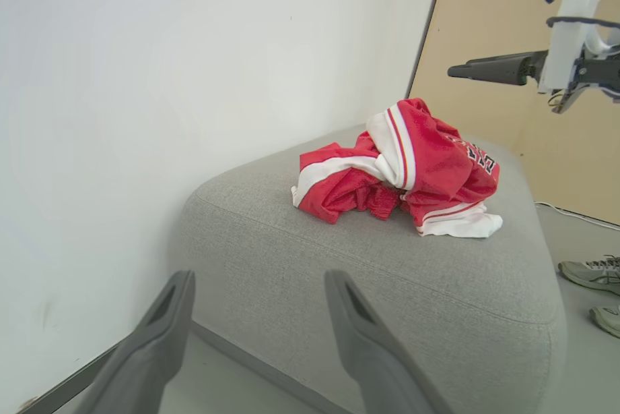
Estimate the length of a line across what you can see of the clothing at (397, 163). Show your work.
Real size ≈ 23.5 cm
Edges: (307, 152), (498, 176)
Size in the image = √((498 − 307)² + (176 − 152)²) = 193 px
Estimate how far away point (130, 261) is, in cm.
53.7
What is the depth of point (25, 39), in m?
0.30
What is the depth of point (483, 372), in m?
0.34
